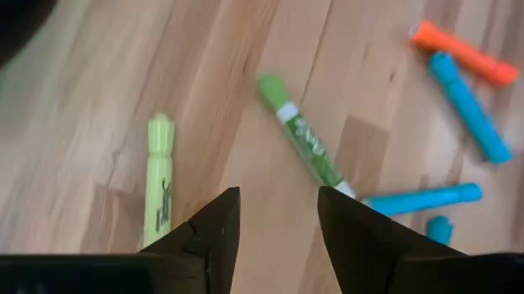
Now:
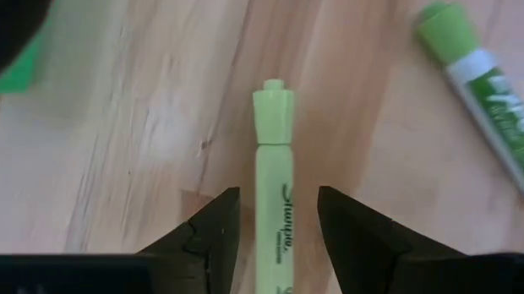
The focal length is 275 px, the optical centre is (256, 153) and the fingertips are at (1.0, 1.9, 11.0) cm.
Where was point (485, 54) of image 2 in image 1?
[293, 105]
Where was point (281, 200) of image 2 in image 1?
[161, 190]
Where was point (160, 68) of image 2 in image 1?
[85, 102]
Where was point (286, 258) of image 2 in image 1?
[163, 229]
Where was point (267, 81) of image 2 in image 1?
[158, 113]
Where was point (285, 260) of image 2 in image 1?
[161, 230]
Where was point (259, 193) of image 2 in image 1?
[149, 186]
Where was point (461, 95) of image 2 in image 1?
[284, 131]
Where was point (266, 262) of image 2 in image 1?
[150, 231]
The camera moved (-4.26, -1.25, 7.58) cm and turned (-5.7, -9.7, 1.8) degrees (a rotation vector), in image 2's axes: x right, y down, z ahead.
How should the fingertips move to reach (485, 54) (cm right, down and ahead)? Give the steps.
In image 1: (293, 105)
Lens distortion: small
Without the rotation = (293, 105) rotated by (5.7, 9.7, -1.8) degrees = (341, 72)
Shift in x = 341 - 485 = -144 px
Pixels from centre = 341 - 256 = 85 px
Depth = (focal length * move right - pixels from centre * move ahead) / shift = (275 * (-4.26) - 85 * 7.58) / (-144) = (-1171.5 - 644.3) / (-144) = -1815.8 / (-144) = 12.6 cm
Right of the camera = (x - centre x) * depth / focal length = (485 - 256) * 12.6 / 275 = 10.5 cm
Down from the camera = (y - centre y) * depth / focal length = (54 - 153) * 12.6 / 275 = -4.5 cm
From the fingertips = (right, down, depth) - fingertips = (10.5, -4.5, 12.6) - (1.0, 1.9, 11.0) = (9.5, -6.4, 1.6) cm
Between the fingers? no
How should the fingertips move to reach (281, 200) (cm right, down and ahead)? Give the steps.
In image 1: (161, 190)
Lens distortion: small
Without the rotation = (161, 190) rotated by (5.7, 9.7, -1.8) degrees = (212, 164)
Shift in x = 212 - 281 = -69 px
Pixels from centre = 212 - 256 = -44 px
Depth = (focal length * move right - pixels from centre * move ahead) / shift = (275 * (-4.26) - (-44) * 7.58) / (-69) = (-1171.5 - (-333.52)) / (-69) = -837.98 / (-69) = 12.1 cm
Right of the camera = (x - centre x) * depth / focal length = (281 - 256) * 12.1 / 275 = 1.1 cm
Down from the camera = (y - centre y) * depth / focal length = (200 - 153) * 12.1 / 275 = 2.1 cm
From the fingertips = (right, down, depth) - fingertips = (1.1, 2.1, 12.1) - (1.0, 1.9, 11.0) = (0.1, 0.2, 1.1) cm
Between the fingers? maybe
